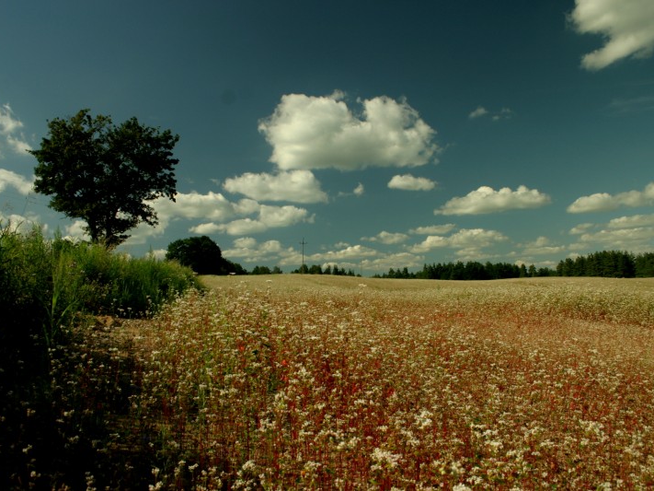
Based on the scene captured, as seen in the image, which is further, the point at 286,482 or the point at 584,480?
the point at 584,480

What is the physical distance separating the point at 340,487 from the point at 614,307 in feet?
68.9

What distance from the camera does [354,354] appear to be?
23.2ft

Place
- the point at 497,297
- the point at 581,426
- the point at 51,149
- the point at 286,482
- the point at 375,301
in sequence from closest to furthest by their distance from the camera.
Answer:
the point at 286,482 → the point at 581,426 → the point at 375,301 → the point at 497,297 → the point at 51,149

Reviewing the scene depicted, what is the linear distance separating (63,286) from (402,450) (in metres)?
6.72

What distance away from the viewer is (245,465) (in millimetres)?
3510

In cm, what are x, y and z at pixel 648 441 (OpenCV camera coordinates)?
(448, 273, 570)

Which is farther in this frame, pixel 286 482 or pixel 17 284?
pixel 17 284

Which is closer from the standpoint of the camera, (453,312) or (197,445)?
(197,445)

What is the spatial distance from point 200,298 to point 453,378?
746 cm

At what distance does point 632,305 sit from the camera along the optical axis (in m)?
19.5

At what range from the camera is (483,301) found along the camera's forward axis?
2093cm

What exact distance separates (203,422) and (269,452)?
1.38 m

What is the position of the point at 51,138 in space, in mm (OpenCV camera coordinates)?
(-23212, -8977, 33055)

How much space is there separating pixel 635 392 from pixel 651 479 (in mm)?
4314

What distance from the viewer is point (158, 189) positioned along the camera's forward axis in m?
36.9

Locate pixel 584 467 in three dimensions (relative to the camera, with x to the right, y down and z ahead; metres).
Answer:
(3.12, 2.69, 4.94)

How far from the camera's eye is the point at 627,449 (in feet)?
14.8

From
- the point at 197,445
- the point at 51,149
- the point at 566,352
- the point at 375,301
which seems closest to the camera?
the point at 197,445

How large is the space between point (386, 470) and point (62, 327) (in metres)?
5.86

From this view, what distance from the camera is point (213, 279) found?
115 feet

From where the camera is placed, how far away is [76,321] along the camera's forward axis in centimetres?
796

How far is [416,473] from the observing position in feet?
14.2
